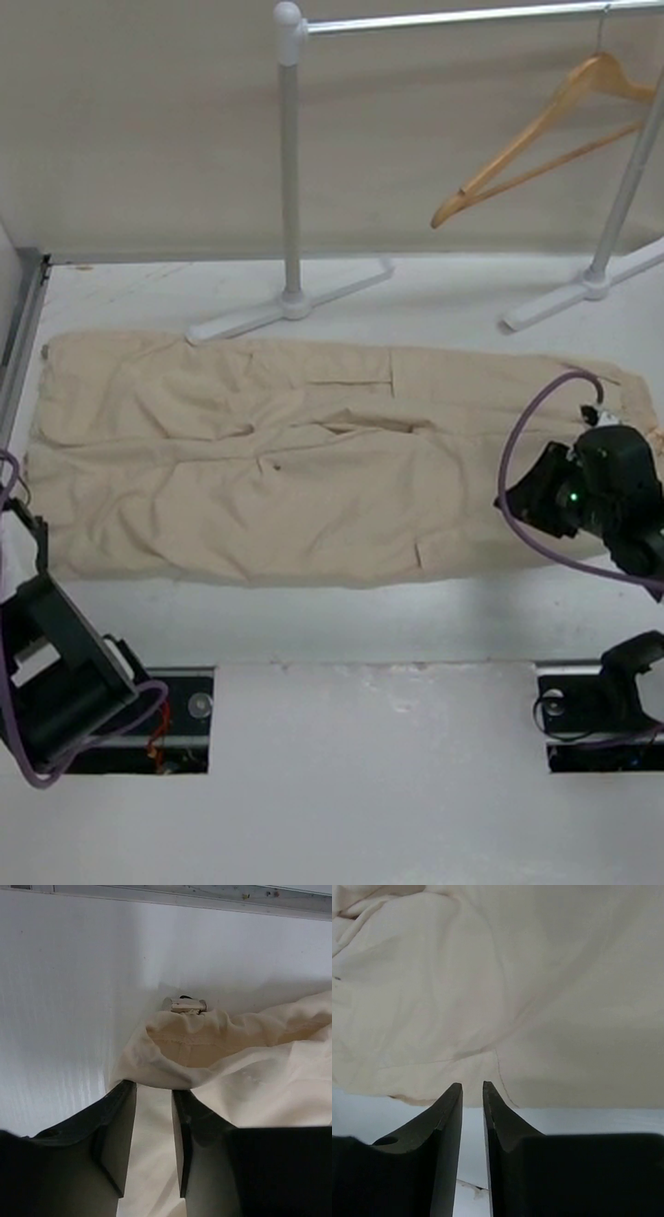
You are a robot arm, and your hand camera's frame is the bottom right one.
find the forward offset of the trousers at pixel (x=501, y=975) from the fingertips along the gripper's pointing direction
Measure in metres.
0.128 metres
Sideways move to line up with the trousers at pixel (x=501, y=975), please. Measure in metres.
right by 0.023 metres
